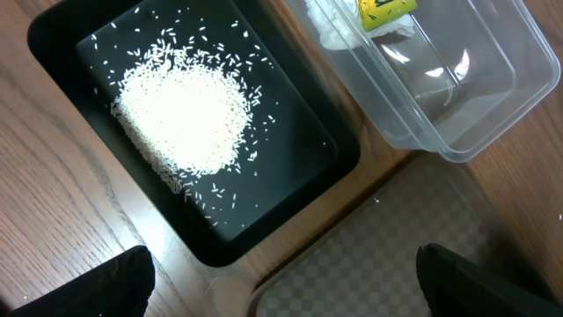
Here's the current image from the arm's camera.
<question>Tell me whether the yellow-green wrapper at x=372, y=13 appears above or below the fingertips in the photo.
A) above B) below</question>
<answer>A) above</answer>
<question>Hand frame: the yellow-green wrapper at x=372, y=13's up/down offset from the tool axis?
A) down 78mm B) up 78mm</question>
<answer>B) up 78mm</answer>
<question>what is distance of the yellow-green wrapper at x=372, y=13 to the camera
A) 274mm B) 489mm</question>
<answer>A) 274mm</answer>
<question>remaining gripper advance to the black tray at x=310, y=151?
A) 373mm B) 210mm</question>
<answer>B) 210mm</answer>
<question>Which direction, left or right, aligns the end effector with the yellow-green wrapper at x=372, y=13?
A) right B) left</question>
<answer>A) right</answer>
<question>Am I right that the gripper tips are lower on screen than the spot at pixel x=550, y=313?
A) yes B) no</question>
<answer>B) no</answer>
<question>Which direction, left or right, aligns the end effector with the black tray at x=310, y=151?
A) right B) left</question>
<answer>A) right</answer>
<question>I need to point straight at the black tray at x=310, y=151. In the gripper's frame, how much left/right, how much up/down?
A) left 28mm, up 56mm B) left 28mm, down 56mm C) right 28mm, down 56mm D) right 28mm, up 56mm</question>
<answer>C) right 28mm, down 56mm</answer>
